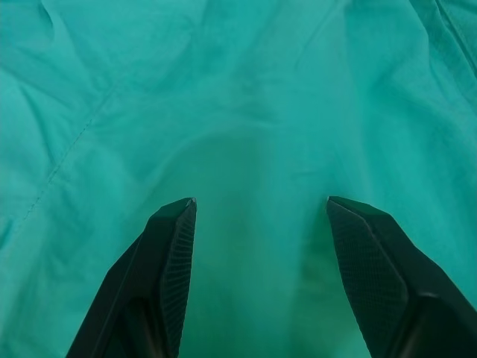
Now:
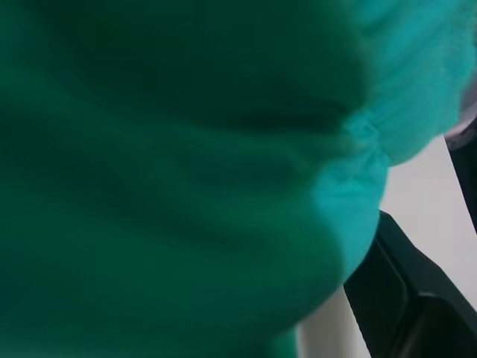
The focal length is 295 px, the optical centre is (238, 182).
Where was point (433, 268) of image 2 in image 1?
on the gripper
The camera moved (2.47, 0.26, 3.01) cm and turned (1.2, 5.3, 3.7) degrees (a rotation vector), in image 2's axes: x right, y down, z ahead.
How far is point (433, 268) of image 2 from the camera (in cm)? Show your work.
Same point in image 1: it moves with the camera, so can't triangulate
Depth ≈ 6.9 cm
